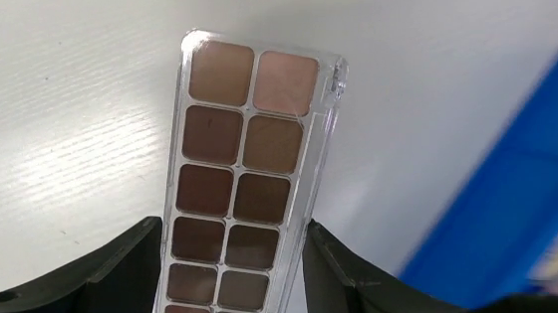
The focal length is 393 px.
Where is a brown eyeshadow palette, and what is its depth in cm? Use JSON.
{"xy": [241, 141], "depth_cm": 13.2}
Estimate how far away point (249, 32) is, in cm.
24.2
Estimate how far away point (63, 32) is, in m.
0.23
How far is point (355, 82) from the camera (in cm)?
25.6
